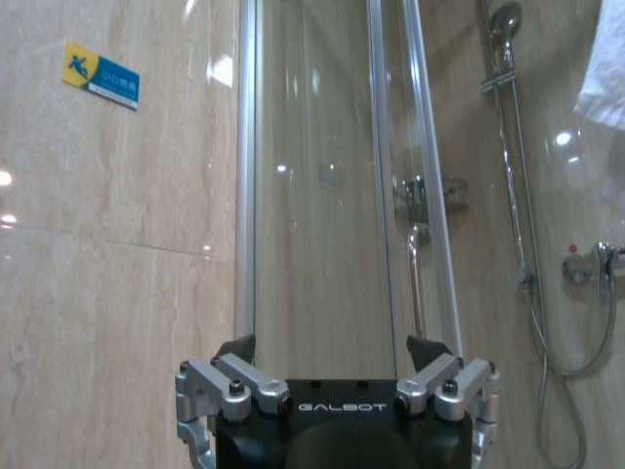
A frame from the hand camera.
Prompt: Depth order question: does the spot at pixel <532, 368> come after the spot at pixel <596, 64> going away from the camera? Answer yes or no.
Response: Yes

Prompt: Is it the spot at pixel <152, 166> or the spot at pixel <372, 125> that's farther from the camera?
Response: spot at pixel <152, 166>

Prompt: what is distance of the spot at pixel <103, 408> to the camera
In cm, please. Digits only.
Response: 52.9

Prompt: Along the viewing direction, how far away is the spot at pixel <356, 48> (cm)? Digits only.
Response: 59.9

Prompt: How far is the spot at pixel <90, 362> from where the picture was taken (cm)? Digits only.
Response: 52.8

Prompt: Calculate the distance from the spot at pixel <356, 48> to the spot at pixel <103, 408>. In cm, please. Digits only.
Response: 65.5

